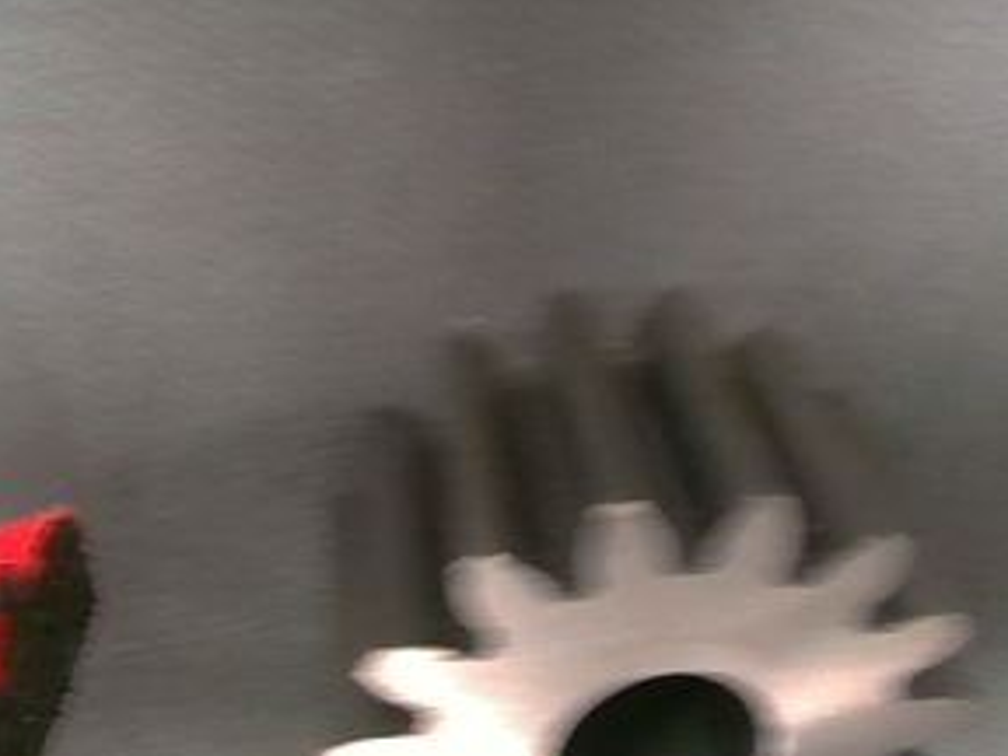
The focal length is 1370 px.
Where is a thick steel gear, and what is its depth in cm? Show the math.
Location: (635, 754)
Edge pixels: (351, 631), (967, 631)
Apparent span = 967 - 351 = 616 px
Real span: about 3.9 cm
Distance from the camera = focal length * real span / apparent span = 1370 * 3.9 / 616 = 8.7 cm
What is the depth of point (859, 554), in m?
0.083
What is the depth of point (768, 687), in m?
0.087
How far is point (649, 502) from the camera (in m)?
0.080
